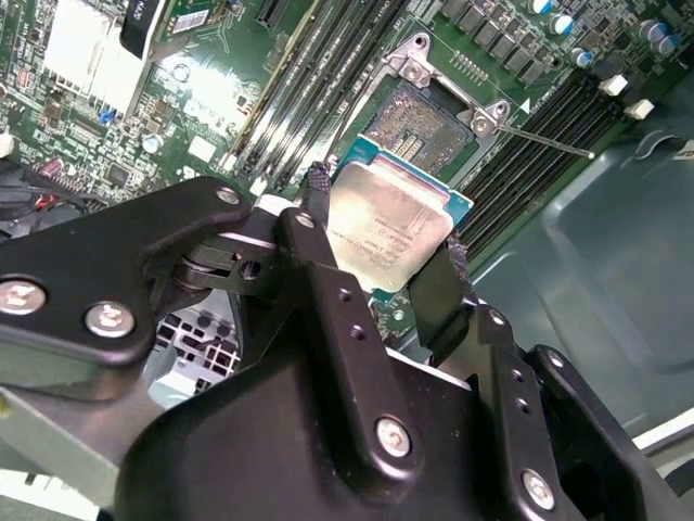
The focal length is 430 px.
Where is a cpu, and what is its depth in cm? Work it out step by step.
Position in the image: (390, 223)
Edges: (330, 189), (432, 254)
Size in the image = sqrt((432 - 330)**2 + (254 - 189)**2) = 121 px
True size ~ 4.2 cm
Distance = focal length * true size / size in the image = 430 * 4.2 / 121 = 14.9 cm
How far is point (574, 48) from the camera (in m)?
0.21
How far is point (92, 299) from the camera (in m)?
0.06
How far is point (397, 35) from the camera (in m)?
0.21
